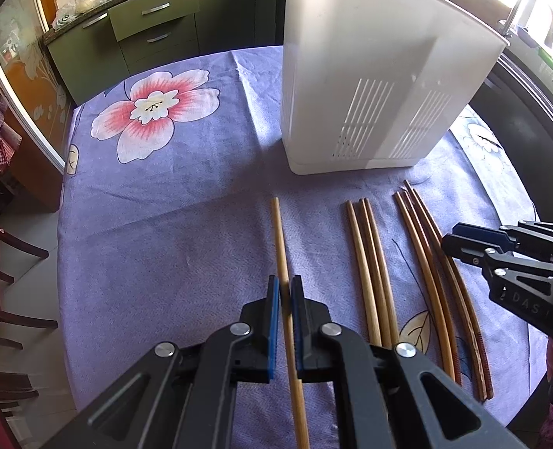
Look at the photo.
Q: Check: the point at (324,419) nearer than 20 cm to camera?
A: Yes.
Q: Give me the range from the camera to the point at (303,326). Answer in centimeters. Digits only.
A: 8.0
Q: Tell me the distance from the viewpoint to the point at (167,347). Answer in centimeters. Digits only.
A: 6.7
